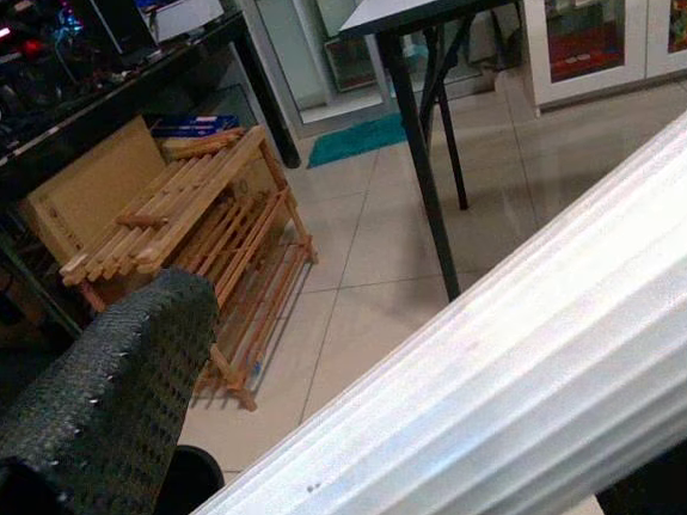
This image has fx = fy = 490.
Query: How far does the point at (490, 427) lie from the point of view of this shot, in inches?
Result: It's about 2.2in away.
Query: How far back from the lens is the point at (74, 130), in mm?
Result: The point at (74, 130) sits about 1103mm away.
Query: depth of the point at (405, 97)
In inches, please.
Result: Roughly 31.0in.
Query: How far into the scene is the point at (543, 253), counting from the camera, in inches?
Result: Estimated at 2.4in.
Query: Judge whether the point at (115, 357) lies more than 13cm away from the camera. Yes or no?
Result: no
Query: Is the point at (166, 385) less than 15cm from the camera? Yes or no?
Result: yes
